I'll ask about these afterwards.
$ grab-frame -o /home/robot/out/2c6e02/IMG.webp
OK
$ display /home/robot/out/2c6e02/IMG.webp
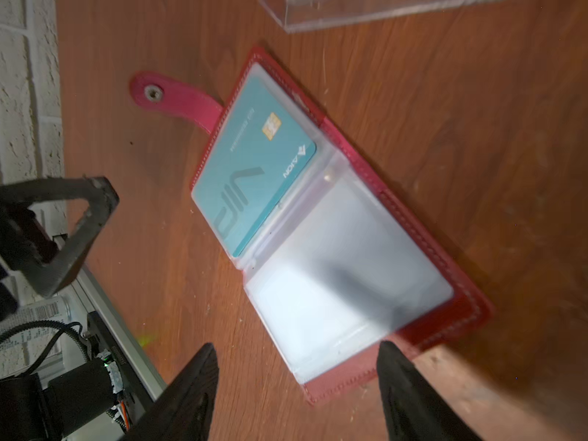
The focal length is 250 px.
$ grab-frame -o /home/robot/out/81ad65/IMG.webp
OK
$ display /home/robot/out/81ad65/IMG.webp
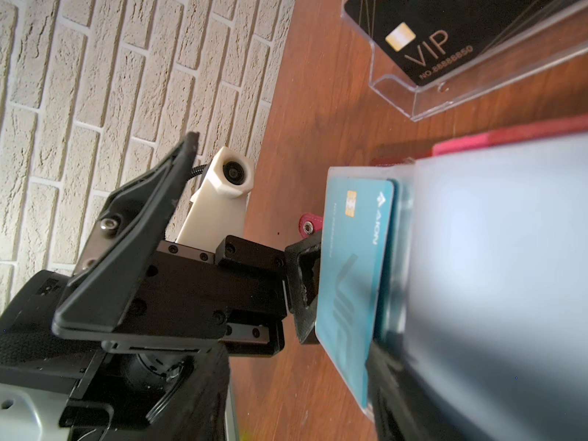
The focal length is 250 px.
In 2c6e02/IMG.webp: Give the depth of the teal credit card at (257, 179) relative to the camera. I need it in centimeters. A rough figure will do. around 14 centimeters
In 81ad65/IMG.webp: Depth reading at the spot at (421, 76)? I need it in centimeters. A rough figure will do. around 12 centimeters
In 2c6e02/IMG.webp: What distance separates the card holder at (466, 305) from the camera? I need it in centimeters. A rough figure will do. around 9 centimeters
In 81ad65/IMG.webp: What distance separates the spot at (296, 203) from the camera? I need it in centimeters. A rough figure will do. around 26 centimeters
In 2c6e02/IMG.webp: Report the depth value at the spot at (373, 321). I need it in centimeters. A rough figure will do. around 11 centimeters
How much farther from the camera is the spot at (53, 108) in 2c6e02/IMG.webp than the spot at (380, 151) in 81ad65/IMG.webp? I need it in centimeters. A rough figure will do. 27 centimeters
